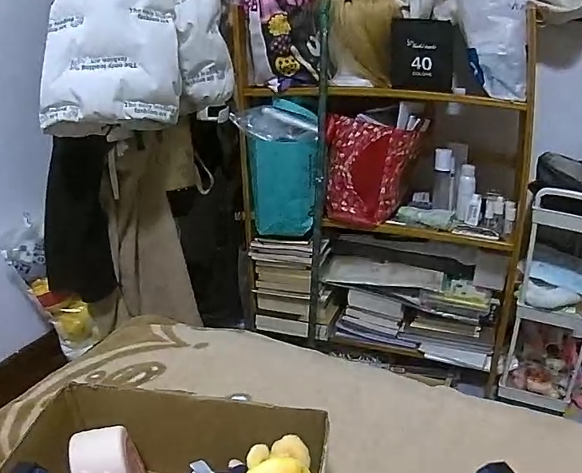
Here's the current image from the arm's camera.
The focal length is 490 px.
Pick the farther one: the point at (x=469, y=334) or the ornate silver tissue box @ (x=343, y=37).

not in this picture

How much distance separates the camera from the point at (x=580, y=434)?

49.2 cm

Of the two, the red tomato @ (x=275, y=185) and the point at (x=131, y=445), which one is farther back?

not in the image

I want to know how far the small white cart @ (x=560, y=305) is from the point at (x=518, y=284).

11.7 cm

